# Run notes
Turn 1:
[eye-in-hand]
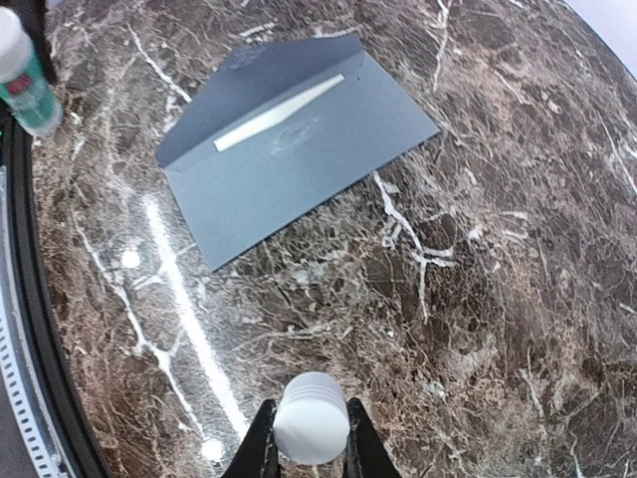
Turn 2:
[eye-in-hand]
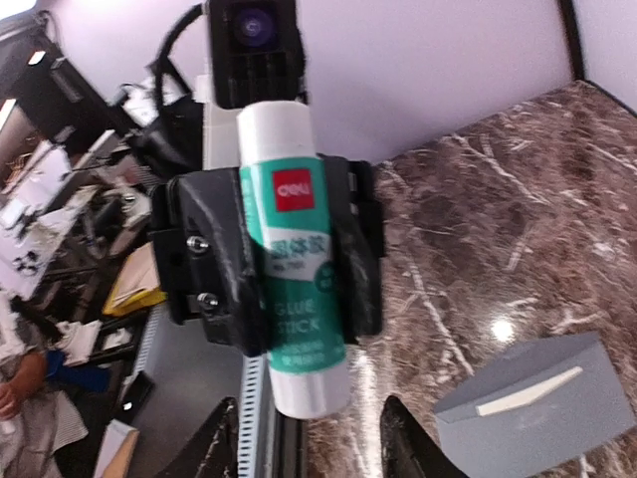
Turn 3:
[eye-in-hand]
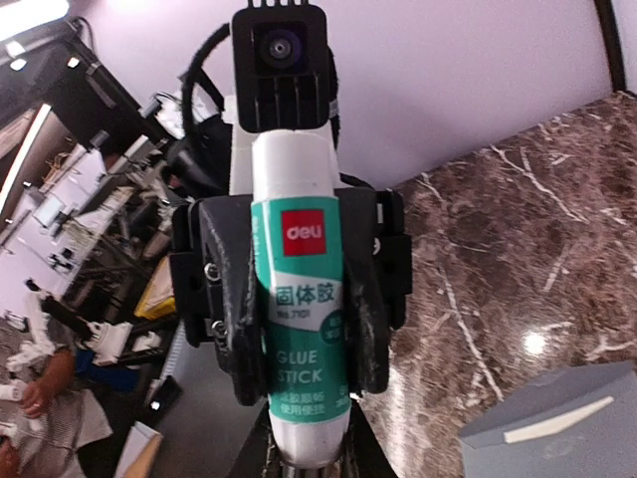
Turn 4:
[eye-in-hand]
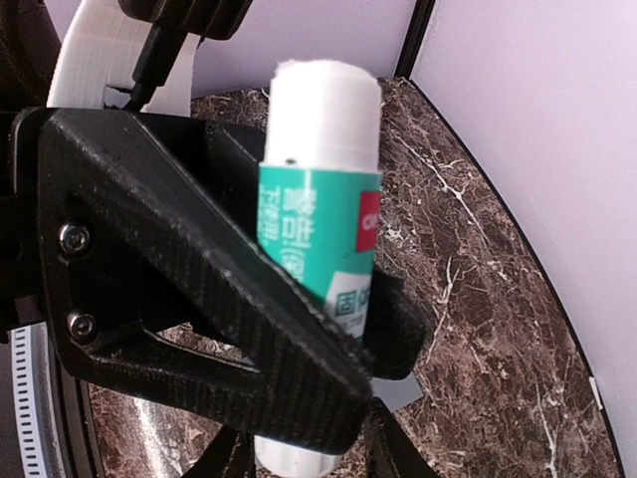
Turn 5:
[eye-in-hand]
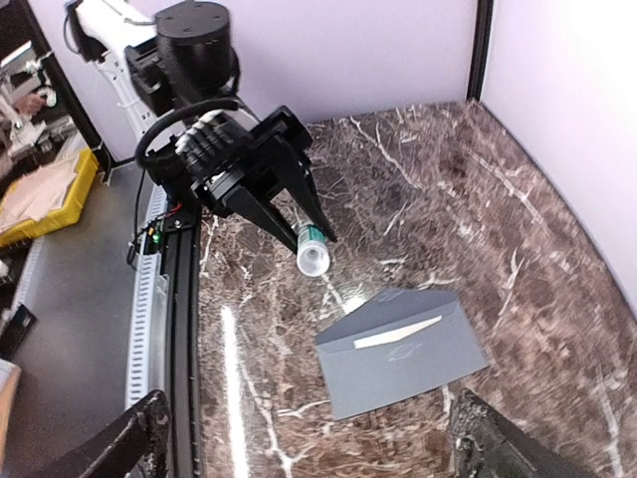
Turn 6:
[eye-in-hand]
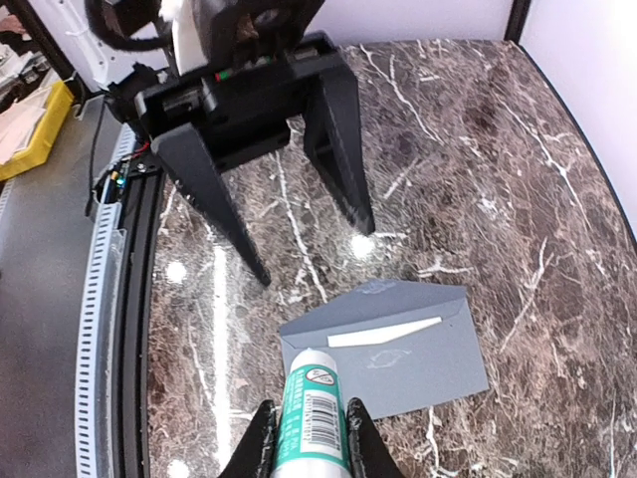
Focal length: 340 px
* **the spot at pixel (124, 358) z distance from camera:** 38 centimetres
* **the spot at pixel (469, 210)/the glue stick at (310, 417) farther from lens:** the spot at pixel (469, 210)
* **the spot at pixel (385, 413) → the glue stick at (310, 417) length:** 29 centimetres
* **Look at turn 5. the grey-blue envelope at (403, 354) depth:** 43 centimetres
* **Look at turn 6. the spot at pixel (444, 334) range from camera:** 35 centimetres
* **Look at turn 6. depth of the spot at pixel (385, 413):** 32 centimetres
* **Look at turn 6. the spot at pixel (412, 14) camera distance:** 57 centimetres
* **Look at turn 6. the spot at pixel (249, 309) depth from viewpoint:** 40 centimetres
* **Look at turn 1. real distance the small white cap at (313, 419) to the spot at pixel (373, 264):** 18 centimetres
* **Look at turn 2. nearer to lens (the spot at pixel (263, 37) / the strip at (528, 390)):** the spot at pixel (263, 37)
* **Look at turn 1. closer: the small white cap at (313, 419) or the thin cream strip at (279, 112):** the small white cap
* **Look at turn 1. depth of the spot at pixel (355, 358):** 23 centimetres
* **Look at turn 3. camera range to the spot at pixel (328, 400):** 7 centimetres
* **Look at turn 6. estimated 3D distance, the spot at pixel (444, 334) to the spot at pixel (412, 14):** 60 centimetres
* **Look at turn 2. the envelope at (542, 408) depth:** 28 centimetres
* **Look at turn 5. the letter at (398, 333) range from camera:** 45 centimetres
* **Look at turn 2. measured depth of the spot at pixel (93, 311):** 281 centimetres
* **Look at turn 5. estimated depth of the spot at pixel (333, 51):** 70 centimetres
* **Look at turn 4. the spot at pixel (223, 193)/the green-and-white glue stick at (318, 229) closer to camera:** the green-and-white glue stick at (318, 229)
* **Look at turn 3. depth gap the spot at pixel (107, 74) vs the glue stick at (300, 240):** 57 centimetres
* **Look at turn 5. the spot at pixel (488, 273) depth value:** 49 centimetres
